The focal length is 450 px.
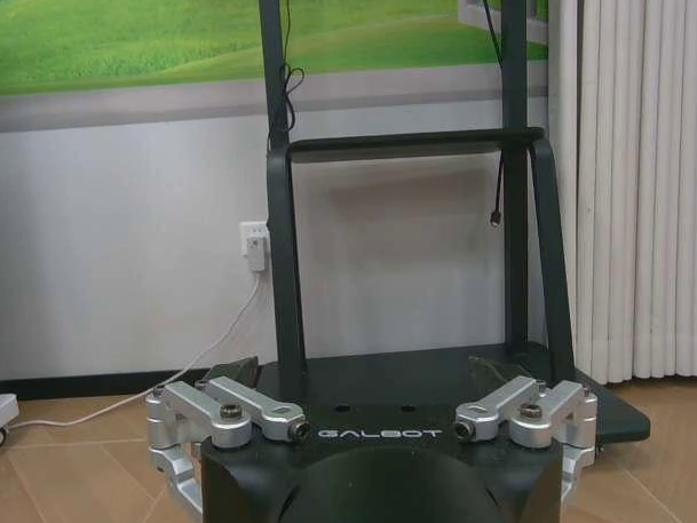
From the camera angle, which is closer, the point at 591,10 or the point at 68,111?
the point at 591,10

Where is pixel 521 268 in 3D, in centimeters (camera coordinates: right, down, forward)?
(40.1, 1.6, 104.4)

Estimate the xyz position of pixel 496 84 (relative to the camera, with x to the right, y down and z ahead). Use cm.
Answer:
(36.0, -43.4, 109.5)

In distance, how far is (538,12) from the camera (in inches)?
41.92

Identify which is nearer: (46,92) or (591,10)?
(591,10)

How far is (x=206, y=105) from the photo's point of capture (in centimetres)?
108.2

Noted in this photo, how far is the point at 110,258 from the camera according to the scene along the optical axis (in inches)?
44.57

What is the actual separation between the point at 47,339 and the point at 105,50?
2.457ft

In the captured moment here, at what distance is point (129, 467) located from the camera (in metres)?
0.858

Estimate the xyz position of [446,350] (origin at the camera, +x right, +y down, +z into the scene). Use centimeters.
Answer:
(24.7, 22.4, 112.5)

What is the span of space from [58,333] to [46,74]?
0.648 meters

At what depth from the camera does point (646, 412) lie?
95.0 cm

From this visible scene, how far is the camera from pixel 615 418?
77.6cm

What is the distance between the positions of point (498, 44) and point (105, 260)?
3.638 feet

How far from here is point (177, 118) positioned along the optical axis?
3.558ft

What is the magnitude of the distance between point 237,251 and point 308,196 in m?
0.229

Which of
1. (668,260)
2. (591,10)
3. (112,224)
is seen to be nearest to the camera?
(591,10)

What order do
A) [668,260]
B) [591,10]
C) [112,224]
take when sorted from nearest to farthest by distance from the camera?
[591,10], [668,260], [112,224]

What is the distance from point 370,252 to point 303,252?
169 millimetres

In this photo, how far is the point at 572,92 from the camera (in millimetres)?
964

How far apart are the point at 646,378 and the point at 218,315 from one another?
3.449ft

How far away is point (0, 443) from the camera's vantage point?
956 millimetres

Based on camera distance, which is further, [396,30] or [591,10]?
[396,30]
